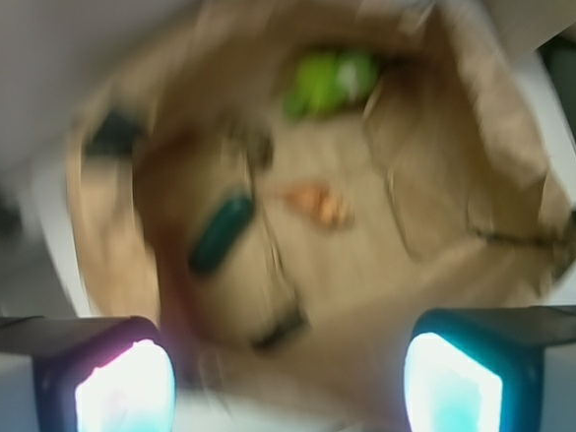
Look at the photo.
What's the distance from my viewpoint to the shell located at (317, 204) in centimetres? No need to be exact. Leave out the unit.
24
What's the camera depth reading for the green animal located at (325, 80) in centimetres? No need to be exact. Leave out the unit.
23
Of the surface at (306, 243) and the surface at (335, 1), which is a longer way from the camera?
surface at (306, 243)
